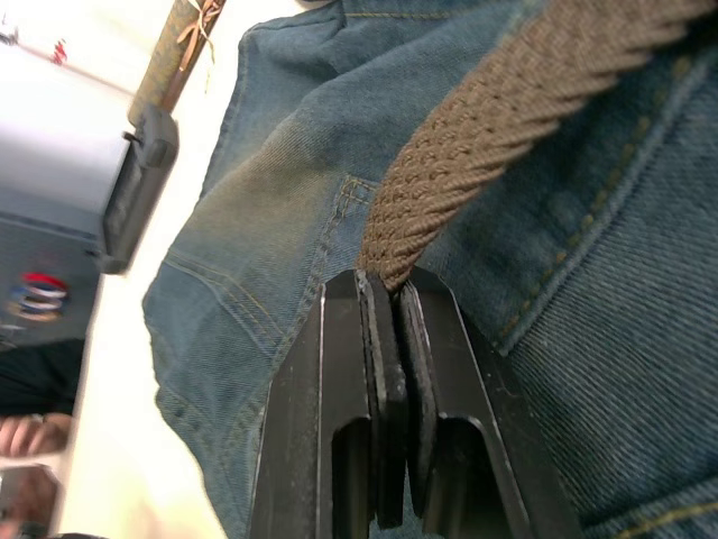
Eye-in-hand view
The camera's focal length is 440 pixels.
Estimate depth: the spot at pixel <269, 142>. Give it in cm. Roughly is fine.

22 cm

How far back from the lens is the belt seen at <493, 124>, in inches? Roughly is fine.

3 in

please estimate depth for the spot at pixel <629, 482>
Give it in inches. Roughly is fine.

3 in

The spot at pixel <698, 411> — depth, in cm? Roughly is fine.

7 cm

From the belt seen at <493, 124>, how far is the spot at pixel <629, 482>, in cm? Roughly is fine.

7 cm

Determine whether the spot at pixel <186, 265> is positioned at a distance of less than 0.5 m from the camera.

yes

